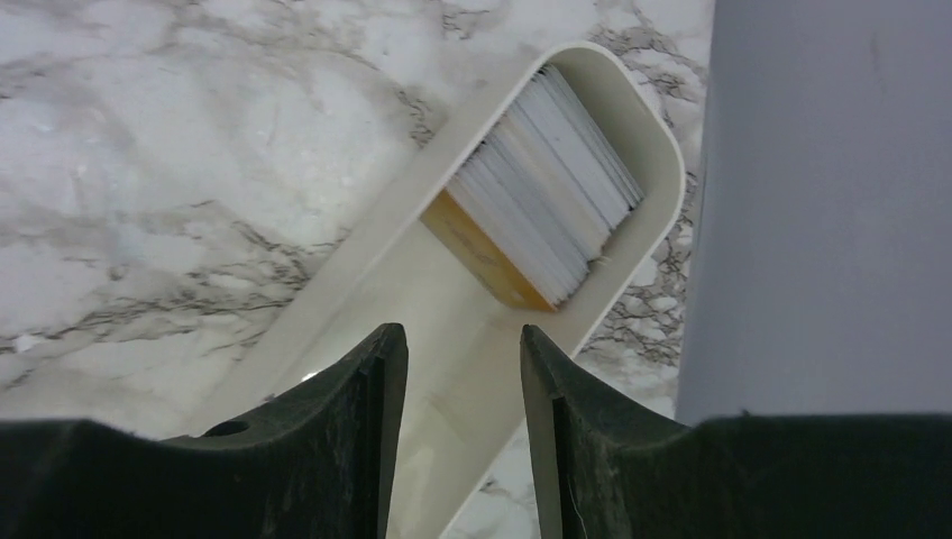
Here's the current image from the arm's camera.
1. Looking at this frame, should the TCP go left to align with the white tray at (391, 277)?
yes
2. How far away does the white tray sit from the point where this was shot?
258 mm from the camera.
